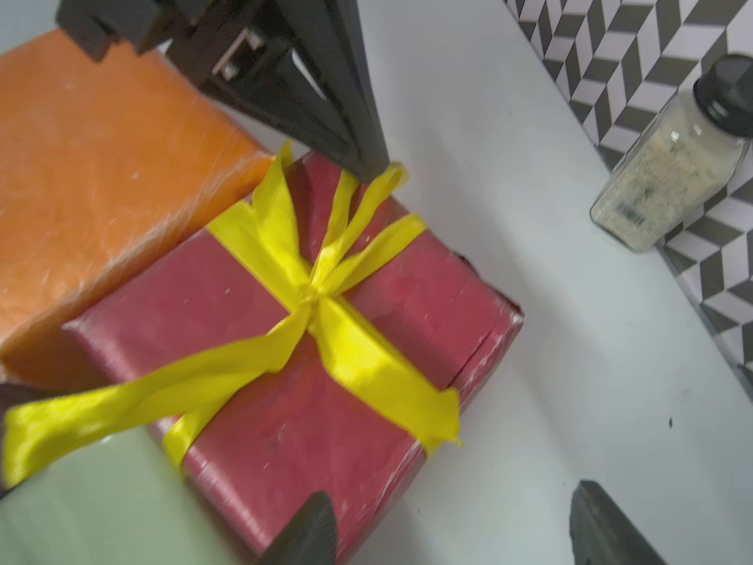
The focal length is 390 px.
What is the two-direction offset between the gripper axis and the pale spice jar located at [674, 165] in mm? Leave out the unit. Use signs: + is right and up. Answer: 161, 39
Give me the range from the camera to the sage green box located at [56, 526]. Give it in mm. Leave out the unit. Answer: 144
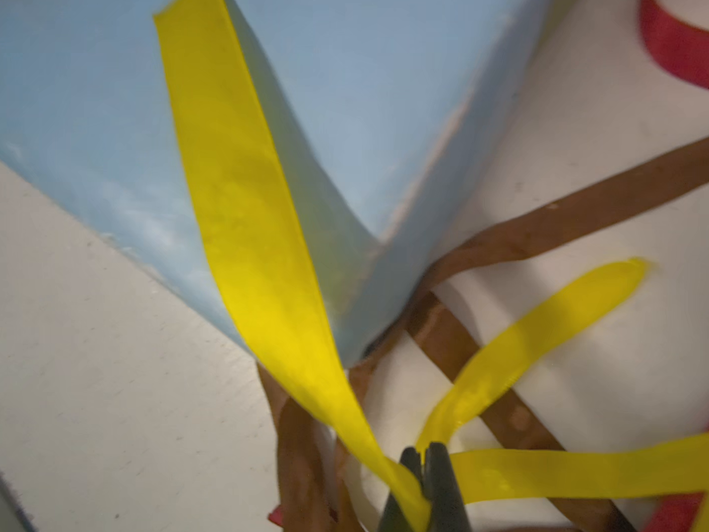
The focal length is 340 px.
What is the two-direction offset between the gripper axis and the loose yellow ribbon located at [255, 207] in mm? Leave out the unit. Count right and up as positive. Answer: -33, 63
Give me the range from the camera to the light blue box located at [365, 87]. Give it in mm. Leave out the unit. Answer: 88
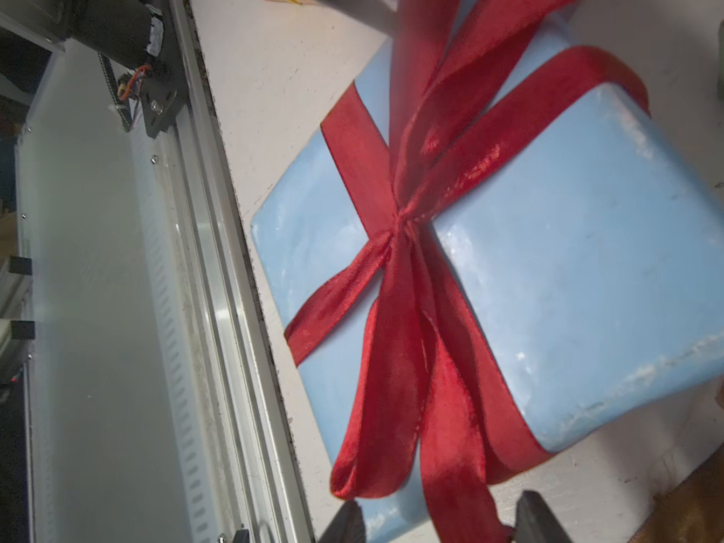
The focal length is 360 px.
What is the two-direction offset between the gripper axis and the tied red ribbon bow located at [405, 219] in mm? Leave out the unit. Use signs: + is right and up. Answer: -2, 60
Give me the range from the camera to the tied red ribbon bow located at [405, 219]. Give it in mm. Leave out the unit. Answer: 112
